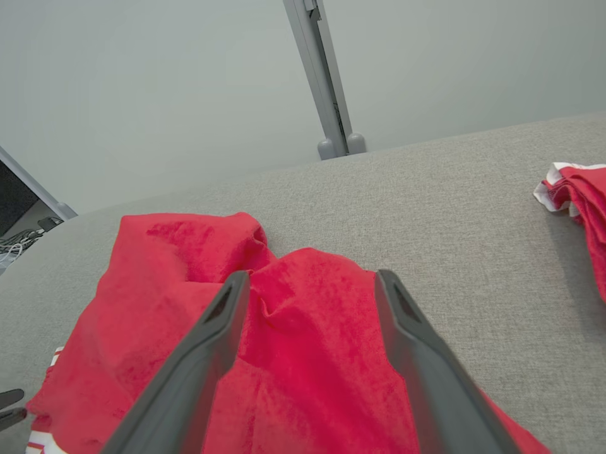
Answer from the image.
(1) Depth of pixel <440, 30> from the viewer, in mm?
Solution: Close to 547 millimeters.
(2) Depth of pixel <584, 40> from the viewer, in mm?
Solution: Close to 509 millimeters.
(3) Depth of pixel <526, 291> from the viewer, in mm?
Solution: Close to 192 millimeters.
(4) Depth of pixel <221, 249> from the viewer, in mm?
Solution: Close to 241 millimeters.
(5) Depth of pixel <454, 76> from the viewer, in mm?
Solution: Close to 589 millimeters.
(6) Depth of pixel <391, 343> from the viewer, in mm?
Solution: Close to 81 millimeters.
